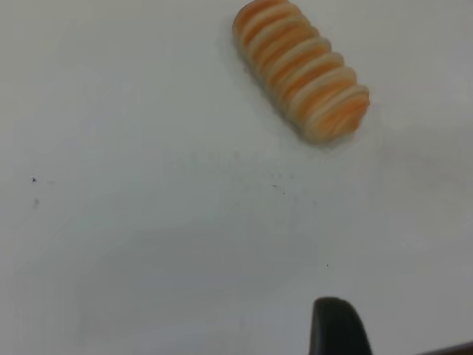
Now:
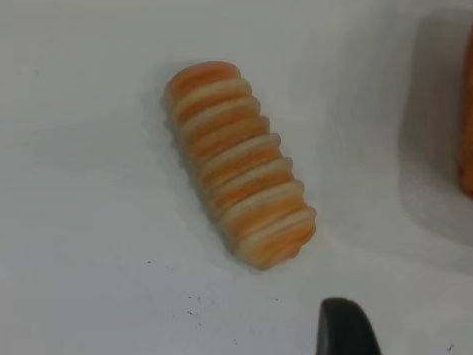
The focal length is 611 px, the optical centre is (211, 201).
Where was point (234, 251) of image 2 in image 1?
[303, 134]
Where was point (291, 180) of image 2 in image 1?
[342, 66]
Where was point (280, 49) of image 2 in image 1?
out of view
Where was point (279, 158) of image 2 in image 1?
[329, 52]
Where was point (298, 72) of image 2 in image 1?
[340, 5]
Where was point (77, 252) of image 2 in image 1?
[182, 151]
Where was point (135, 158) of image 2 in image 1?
[217, 84]
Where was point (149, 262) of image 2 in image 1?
[238, 152]
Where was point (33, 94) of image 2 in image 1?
[135, 53]
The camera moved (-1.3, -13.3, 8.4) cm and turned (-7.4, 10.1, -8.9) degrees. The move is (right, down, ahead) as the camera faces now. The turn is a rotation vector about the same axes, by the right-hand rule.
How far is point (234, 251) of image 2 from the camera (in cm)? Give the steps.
In image 1: (303, 134)
Lens distortion: small
Without the rotation = (303, 134) rotated by (7.4, -10.1, 8.9) degrees = (211, 61)
Disparity in y = 61 - 251 = -190 px
Pixels from centre = 61 - 201 = -140 px
Depth = (focal length × move down - pixels from centre × move ahead) / disparity = (611 × (-13.3) - (-140) × 8.4) / (-190) = (-8126.3 - (-1176)) / (-190) = -6950.3 / (-190) = 36.6 cm
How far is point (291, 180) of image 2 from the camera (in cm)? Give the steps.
In image 1: (342, 66)
Lens distortion: small
Without the rotation = (342, 66) rotated by (7.4, -10.1, 8.9) degrees = (261, -1)
Disparity in y = -1 - 180 = -181 px
Pixels from centre = -1 - 201 = -202 px
Depth = (focal length × move down - pixels from centre × move ahead) / disparity = (611 × (-13.3) - (-202) × 8.4) / (-181) = (-8126.3 - (-1696.8)) / (-181) = -6429.5 / (-181) = 35.5 cm
